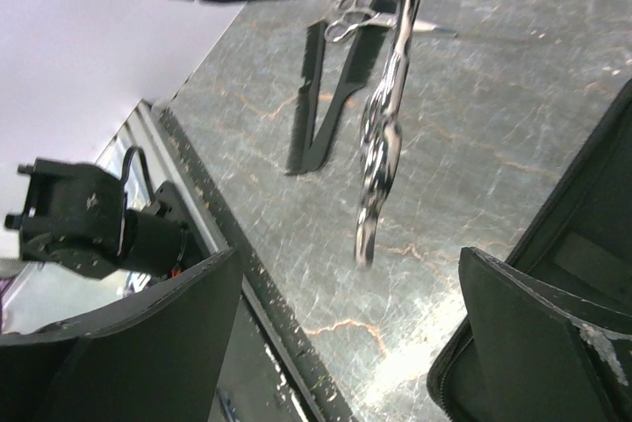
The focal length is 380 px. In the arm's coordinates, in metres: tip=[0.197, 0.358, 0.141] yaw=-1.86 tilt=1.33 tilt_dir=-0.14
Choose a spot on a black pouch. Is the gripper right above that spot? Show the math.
Black pouch: pixel (620, 251)
Spot straight below the gripper: (451, 303)
Error right in the image ≈ 0.099 m
Error up in the image ≈ 0.016 m
Image right, in the arm's axes = (cos(yaw), sin(yaw)) = (cos(-1.86), sin(-1.86)) = (-0.285, -0.958)
Image up, in the arm's axes = (-sin(yaw), cos(yaw)) = (0.958, -0.285)
Move = error right * image right + error up * image up = 0.099 * (-0.285, -0.958) + 0.016 * (0.958, -0.285) = (-0.013, -0.099) m
Goal = tip + move = (0.197, 0.358) + (-0.013, -0.099) = (0.184, 0.259) m
Distance to move = sqrt((-0.013)^2 + (-0.099)^2) = 0.100 m
Lined up (within 0.02 m)? 0.100 >= 0.02, so no
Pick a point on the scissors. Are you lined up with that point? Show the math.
Scissors: pixel (341, 28)
Spot straight below the gripper: (451, 303)
Error right in the image ≈ -0.085 m
Error up in the image ≈ 0.291 m
Image right, in the arm's axes = (cos(yaw), sin(yaw)) = (cos(-1.86), sin(-1.86)) = (-0.285, -0.958)
Image up, in the arm's axes = (-sin(yaw), cos(yaw)) = (0.958, -0.285)
Move = error right * image right + error up * image up = -0.085 * (-0.285, -0.958) + 0.291 * (0.958, -0.285) = (0.303, -0.002) m
Goal = tip + move = (0.197, 0.358) + (0.303, -0.002) = (0.500, 0.356) m
Distance to move = sqrt(0.303^2 + (-0.002)^2) = 0.303 m
Lined up (within 0.02 m)? 0.303 >= 0.02, so no
